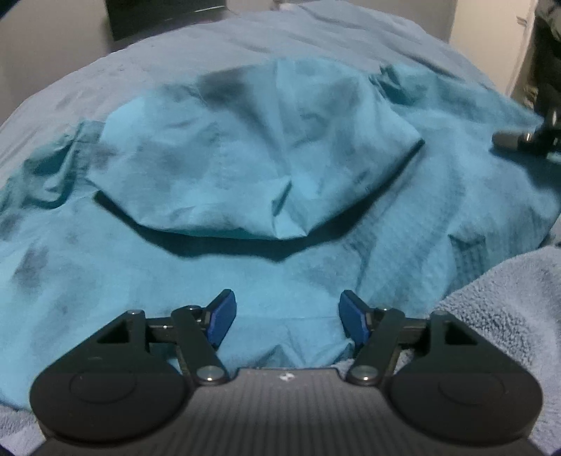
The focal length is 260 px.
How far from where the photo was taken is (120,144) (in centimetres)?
19.5

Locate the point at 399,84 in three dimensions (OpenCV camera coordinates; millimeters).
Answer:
(133, -170, 244)

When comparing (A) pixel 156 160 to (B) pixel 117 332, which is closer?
(B) pixel 117 332

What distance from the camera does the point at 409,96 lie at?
24.8 cm

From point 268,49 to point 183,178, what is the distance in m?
0.432

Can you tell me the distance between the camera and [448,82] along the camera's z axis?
23.7 centimetres

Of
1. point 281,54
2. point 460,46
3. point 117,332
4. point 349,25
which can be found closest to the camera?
point 117,332

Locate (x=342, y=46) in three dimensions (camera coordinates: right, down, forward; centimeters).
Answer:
(13.2, -42.0, 47.1)

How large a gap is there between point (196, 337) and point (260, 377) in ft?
0.100

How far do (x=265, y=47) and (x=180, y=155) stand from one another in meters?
0.423

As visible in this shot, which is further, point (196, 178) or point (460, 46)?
point (460, 46)

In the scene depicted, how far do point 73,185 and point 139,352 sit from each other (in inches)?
9.66

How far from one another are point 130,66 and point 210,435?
2.664 ft

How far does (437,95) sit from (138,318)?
35.1cm

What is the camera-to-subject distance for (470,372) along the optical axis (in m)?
0.049

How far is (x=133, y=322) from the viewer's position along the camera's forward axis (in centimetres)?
8.3

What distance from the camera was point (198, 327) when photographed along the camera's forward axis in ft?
0.283

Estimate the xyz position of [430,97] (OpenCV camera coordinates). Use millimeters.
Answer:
(176, -161, 247)

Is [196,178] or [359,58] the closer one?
[196,178]

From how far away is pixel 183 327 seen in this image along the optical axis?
0.085 meters

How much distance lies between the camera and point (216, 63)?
0.432 meters

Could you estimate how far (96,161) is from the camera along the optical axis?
0.622 ft

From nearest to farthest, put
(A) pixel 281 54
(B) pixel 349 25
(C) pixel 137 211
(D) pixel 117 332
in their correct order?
(D) pixel 117 332
(C) pixel 137 211
(A) pixel 281 54
(B) pixel 349 25
